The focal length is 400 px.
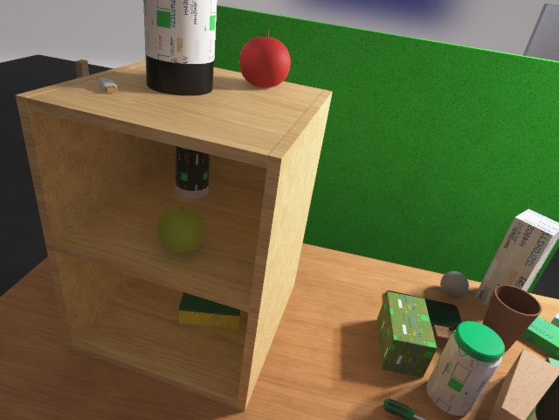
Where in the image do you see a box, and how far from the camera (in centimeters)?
(405, 335), 66.2 centimeters

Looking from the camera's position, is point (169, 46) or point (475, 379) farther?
point (475, 379)

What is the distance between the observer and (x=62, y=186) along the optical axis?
52.4cm

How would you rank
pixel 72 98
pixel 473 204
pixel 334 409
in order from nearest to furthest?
pixel 72 98 → pixel 334 409 → pixel 473 204

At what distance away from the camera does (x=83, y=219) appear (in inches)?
22.89

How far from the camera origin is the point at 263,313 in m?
0.523

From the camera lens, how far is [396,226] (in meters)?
1.191

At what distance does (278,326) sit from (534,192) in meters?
0.797

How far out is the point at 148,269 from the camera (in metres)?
0.516

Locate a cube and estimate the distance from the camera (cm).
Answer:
(441, 335), 73.6 cm

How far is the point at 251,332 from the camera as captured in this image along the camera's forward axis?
0.509 metres

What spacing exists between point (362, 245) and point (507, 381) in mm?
620

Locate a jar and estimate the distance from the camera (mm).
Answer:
(465, 367), 580 mm

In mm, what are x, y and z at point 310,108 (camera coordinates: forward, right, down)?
(544, 42, -138)

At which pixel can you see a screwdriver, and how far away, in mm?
(400,409), 609 mm

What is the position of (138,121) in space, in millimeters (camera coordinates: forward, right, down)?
(421, -148, -93)

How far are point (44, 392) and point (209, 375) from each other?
0.765ft

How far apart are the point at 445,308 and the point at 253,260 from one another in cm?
48.4

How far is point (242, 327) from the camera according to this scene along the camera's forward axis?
2.328 ft

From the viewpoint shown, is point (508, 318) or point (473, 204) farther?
point (473, 204)

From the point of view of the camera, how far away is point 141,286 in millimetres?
763
